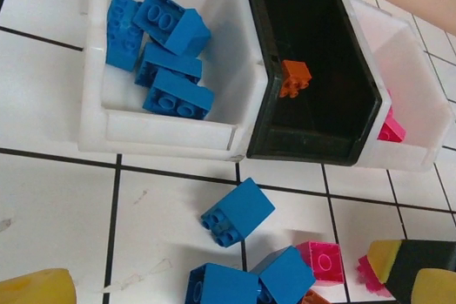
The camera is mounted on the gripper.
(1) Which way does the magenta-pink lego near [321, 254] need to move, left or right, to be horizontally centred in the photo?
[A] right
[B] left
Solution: B
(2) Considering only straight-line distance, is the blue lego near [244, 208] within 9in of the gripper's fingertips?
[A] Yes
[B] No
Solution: A
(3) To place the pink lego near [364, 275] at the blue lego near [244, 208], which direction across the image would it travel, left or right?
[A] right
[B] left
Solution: B
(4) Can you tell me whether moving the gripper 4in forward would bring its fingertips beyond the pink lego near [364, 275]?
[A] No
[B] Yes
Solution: A
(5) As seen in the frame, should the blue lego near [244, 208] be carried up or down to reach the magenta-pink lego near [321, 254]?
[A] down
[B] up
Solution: A
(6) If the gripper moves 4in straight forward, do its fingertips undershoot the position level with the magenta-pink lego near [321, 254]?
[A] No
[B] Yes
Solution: B
